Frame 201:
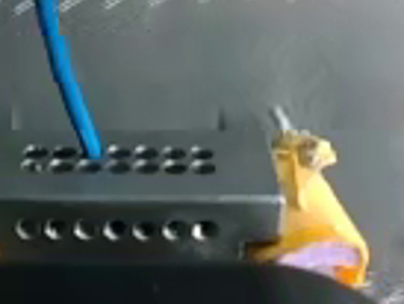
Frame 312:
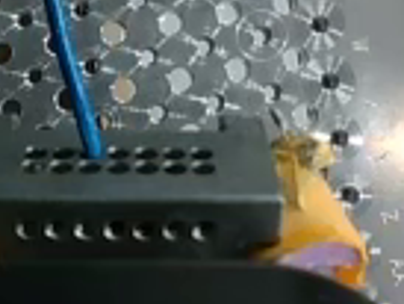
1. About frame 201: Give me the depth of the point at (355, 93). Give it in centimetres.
41.0 cm
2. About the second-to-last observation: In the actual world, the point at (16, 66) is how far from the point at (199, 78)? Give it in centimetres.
8.7 cm
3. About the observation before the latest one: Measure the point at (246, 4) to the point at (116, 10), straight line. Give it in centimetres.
5.9 cm
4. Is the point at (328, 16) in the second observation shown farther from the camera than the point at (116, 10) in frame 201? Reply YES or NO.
NO
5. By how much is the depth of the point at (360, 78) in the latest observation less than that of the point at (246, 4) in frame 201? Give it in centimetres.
7.6 cm
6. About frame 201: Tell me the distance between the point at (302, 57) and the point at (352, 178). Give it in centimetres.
6.1 cm
